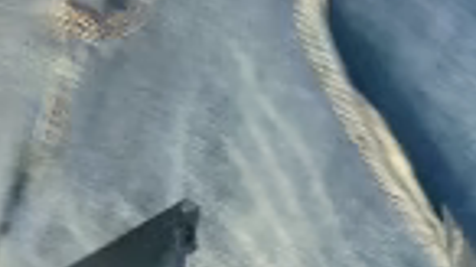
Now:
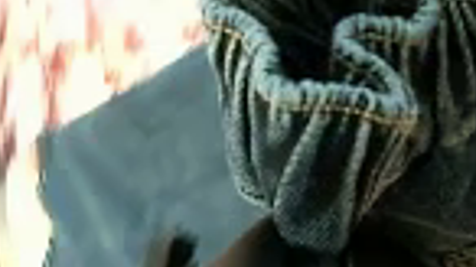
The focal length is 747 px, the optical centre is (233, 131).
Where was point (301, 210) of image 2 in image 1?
moved
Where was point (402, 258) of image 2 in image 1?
on the gripper
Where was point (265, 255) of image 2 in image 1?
on the gripper
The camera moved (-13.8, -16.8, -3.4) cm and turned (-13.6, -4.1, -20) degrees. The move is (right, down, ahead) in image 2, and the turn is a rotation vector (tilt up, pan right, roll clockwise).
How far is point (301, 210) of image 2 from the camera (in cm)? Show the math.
In image 1: it moved, so can't triangulate
Depth ~ 12.0 cm
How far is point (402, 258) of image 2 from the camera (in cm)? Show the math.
In image 1: it moves with the camera, so can't triangulate
Depth ~ 12.8 cm
